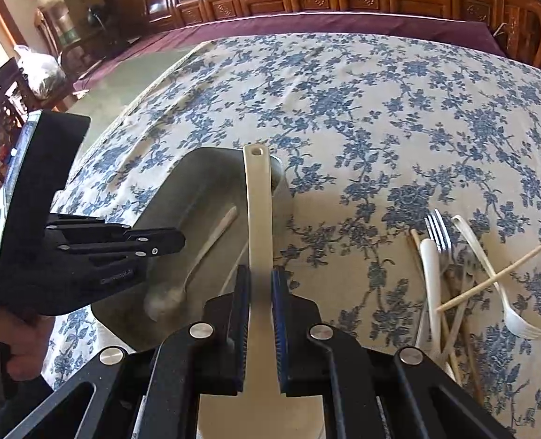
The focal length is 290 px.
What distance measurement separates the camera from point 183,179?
0.31 metres

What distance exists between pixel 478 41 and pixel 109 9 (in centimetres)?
202.3

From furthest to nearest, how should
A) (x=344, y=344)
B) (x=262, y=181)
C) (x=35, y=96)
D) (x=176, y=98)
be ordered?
1. (x=35, y=96)
2. (x=176, y=98)
3. (x=262, y=181)
4. (x=344, y=344)

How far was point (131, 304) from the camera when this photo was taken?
0.26 metres

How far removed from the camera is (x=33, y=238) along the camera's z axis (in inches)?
4.30

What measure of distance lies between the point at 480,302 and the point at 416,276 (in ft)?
0.22

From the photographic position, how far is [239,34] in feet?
3.22

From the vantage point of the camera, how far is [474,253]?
222mm

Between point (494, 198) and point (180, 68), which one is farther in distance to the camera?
point (180, 68)

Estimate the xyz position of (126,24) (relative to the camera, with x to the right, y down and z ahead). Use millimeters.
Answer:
(-969, -1311, 1446)

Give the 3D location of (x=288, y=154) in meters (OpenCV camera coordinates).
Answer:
(0.022, -0.079, 0.346)

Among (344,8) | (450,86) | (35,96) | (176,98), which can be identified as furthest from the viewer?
(35,96)

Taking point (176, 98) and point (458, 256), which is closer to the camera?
point (458, 256)

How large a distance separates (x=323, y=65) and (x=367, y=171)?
27.4 cm

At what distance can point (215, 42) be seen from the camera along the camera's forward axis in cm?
65.2

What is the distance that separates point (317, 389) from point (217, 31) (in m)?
1.37

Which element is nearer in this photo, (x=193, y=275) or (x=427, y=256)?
(x=427, y=256)

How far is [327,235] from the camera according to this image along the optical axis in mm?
272

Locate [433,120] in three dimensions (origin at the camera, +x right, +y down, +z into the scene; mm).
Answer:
(220, -130, 328)

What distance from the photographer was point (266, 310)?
121 millimetres

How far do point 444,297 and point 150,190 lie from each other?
0.36m

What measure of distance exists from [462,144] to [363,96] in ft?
0.54

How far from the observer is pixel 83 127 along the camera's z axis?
0.12 meters
